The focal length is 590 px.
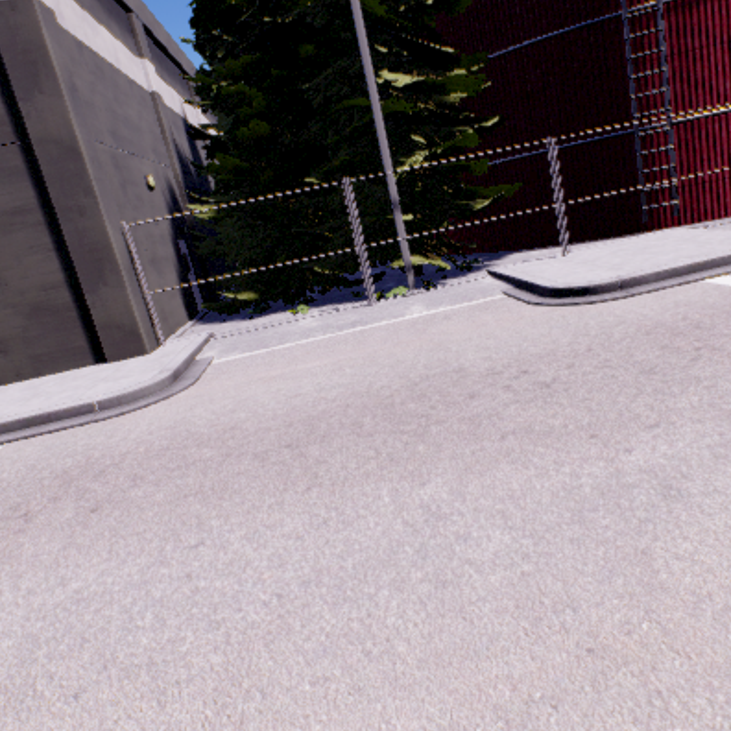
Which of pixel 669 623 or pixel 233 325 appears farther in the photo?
pixel 233 325

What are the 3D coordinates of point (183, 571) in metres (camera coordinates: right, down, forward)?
(-1.42, 1.63, 4.84)

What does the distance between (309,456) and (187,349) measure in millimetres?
7670

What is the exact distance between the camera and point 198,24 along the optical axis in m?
17.3

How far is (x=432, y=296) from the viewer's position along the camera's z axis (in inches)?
563

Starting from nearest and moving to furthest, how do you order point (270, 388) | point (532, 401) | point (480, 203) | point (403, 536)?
point (403, 536), point (532, 401), point (270, 388), point (480, 203)

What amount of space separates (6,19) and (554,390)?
12.9m

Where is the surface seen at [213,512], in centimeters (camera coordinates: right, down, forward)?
(-141, 139, 575)

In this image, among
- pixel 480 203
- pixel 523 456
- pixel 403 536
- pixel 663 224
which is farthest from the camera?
pixel 663 224

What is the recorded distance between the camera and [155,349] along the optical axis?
1444 cm

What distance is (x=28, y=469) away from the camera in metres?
8.41

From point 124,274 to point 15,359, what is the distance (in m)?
3.20

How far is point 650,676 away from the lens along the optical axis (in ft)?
9.16

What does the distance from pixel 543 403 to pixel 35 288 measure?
1194 cm

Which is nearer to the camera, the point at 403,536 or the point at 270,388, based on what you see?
the point at 403,536

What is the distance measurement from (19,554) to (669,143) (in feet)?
57.2

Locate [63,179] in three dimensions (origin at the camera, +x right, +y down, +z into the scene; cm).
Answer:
(-631, -393, 1300)

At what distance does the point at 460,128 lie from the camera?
16.6 meters

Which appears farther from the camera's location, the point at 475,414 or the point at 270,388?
the point at 270,388

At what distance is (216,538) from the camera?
524cm

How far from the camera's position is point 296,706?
3.21 meters

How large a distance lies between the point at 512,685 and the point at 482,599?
2.28 ft

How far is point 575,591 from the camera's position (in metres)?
3.48
